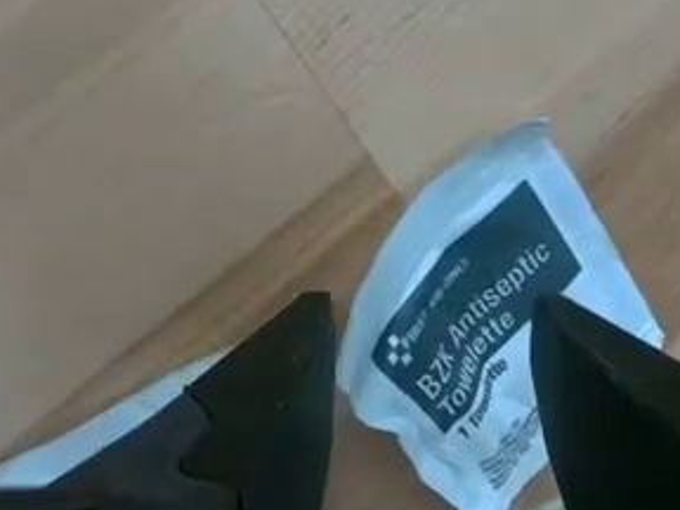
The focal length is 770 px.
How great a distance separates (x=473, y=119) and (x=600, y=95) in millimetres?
22

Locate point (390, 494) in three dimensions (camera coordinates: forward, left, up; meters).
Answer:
(0.127, -0.008, -0.039)

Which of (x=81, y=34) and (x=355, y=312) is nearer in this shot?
(x=81, y=34)

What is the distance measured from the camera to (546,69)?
110 millimetres

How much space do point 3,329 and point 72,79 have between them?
0.03 meters

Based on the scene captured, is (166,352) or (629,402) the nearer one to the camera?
(629,402)

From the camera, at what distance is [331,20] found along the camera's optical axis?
9.8 centimetres

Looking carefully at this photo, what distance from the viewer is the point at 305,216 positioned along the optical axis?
0.11m

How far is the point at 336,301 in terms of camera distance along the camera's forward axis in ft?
0.37

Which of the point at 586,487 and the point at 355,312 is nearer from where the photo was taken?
the point at 586,487

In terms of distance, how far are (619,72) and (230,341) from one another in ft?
0.23

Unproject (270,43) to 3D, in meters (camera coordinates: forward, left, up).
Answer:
(0.097, 0.009, 0.027)

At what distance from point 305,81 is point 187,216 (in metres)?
0.02

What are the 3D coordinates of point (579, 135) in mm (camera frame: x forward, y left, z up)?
(116, -37, 18)

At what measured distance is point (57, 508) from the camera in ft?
0.12

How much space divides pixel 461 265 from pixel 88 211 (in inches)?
2.09

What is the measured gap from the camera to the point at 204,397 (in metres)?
0.07

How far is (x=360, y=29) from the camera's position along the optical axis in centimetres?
10.0

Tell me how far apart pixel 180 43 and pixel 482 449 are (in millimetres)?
80

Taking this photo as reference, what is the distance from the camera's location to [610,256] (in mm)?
124

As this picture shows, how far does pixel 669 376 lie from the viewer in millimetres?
78
